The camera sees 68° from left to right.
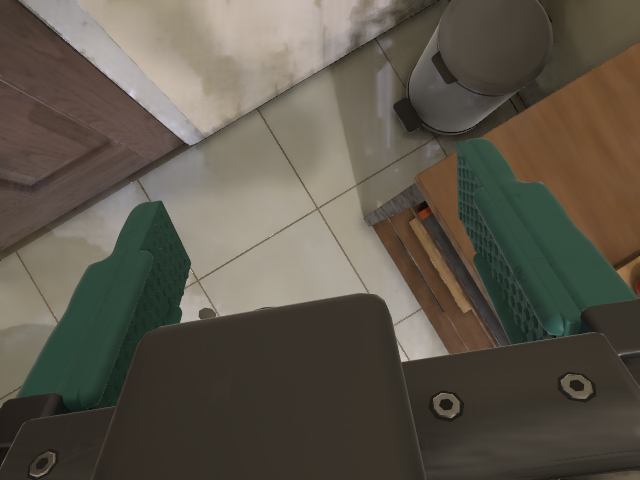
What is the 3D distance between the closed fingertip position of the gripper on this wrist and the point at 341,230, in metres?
1.208

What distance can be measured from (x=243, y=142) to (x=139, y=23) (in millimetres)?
637

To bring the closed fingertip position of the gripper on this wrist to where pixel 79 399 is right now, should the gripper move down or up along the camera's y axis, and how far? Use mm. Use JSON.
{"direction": "down", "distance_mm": 43}

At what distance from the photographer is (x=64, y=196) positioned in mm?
1233

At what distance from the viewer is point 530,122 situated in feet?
1.867

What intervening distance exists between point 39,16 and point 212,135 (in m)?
0.738

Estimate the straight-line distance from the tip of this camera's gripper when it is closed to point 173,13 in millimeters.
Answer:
735

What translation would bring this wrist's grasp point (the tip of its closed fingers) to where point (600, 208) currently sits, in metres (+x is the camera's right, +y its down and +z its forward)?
(0.340, -0.027, 0.410)

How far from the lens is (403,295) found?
136.1cm

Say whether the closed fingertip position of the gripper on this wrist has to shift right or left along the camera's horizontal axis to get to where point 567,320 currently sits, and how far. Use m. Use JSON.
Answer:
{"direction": "right", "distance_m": 0.047}

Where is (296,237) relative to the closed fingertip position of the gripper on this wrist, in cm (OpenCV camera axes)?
(-6.6, 0.4, 120.4)

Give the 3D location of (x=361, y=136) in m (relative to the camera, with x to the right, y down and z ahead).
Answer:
(0.121, -0.301, 1.372)

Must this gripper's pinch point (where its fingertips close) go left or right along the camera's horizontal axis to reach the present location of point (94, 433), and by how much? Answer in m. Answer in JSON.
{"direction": "left", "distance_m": 0.033}

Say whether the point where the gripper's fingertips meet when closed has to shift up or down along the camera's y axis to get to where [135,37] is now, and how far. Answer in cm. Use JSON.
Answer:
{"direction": "up", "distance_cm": 31.6}

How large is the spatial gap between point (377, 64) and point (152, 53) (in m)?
0.742

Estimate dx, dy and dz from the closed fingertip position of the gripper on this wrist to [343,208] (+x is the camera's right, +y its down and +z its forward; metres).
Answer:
(0.070, -0.080, 1.208)

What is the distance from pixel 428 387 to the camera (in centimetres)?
6.9

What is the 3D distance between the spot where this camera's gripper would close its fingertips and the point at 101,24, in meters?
0.690

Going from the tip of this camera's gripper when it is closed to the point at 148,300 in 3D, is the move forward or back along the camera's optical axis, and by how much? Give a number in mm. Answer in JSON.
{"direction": "back", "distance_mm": 26}

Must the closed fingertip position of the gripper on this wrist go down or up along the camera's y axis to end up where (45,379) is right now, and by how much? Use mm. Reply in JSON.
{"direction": "down", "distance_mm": 40}
